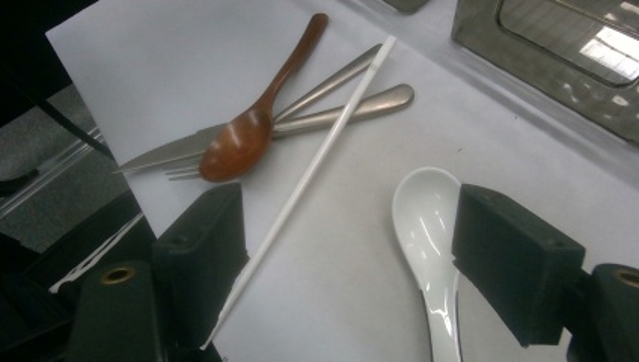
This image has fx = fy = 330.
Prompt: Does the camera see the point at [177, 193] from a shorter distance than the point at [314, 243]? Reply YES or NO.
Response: NO

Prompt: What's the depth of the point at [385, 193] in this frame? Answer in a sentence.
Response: The point at [385, 193] sits about 0.212 m away.

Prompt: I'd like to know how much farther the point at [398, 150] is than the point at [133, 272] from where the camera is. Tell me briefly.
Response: About 0.158 m further away.

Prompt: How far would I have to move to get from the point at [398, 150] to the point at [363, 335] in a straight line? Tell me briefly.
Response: 0.118 m or so.

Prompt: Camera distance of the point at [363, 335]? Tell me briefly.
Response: Roughly 0.179 m.

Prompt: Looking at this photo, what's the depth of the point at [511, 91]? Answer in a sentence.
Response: Its depth is about 0.225 m.

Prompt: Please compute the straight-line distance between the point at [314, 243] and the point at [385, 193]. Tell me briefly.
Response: Somewhere around 0.055 m.

